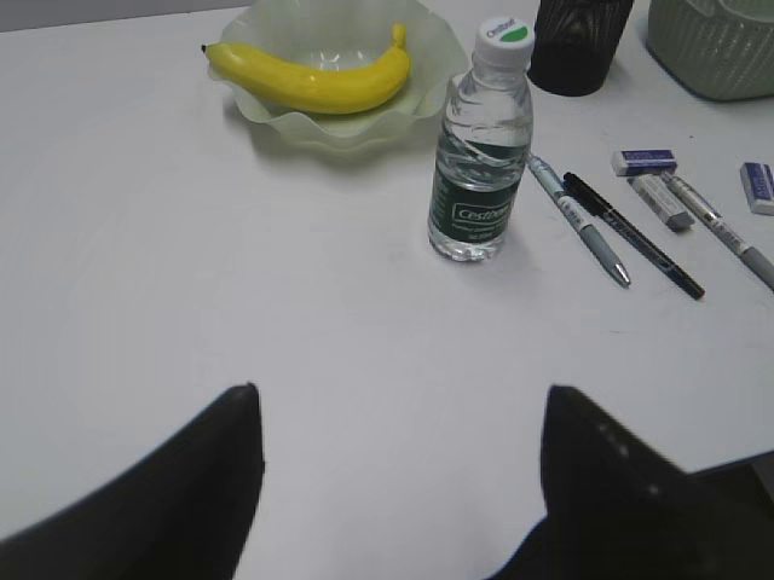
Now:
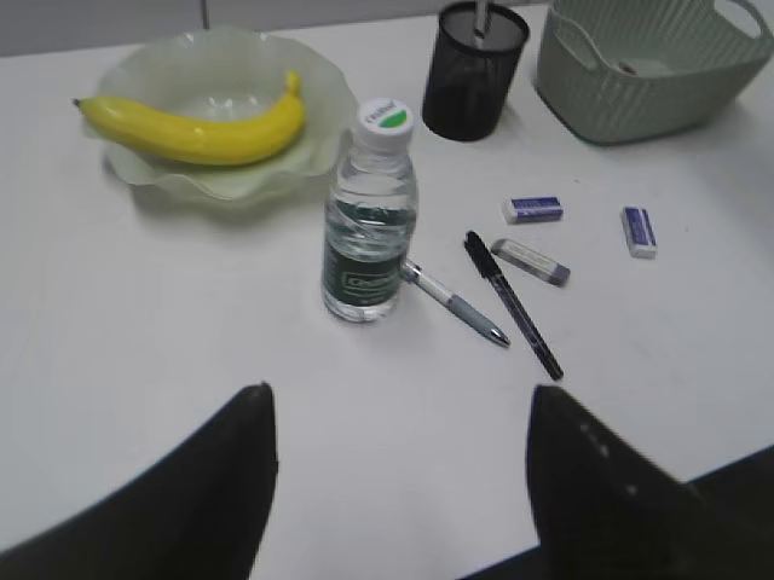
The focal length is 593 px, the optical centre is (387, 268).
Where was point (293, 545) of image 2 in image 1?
[399, 457]
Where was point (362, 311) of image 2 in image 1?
[469, 249]
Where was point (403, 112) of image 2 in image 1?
[524, 29]
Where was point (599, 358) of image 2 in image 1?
[715, 308]
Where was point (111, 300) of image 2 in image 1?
[231, 230]
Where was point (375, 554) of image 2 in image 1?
[480, 473]
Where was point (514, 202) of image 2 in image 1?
[624, 153]
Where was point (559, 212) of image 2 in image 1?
[673, 164]
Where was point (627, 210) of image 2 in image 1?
[747, 165]
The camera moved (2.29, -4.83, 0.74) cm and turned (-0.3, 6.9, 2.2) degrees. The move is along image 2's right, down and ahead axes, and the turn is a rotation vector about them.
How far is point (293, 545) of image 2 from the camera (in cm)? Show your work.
Match in image 1: (399, 457)
Lens distortion: small
Without the rotation = (399, 457) rotated by (0.3, -6.9, -2.2) degrees = (335, 455)
Shift in y = 455 - 545 = -90 px
Pixels from centre = 455 - 268 = 187 px
Depth = (focal length * move down - pixels from centre * move ahead) / shift = (593 * (-4.83) - 187 * 0.74) / (-90) = (-2864.19 - 138.38) / (-90) = -3002.57 / (-90) = 33.4 cm
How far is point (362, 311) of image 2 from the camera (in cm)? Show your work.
Match in image 1: (469, 249)
Lens distortion: small
Without the rotation = (469, 249) rotated by (0.3, -6.9, -2.2) degrees = (396, 244)
Shift in y = 244 - 311 = -67 px
Pixels from centre = 244 - 268 = -24 px
Depth = (focal length * move down - pixels from centre * move ahead) / shift = (593 * (-4.83) - (-24) * 0.74) / (-67) = (-2864.19 - (-17.76)) / (-67) = -2846.43 / (-67) = 42.5 cm
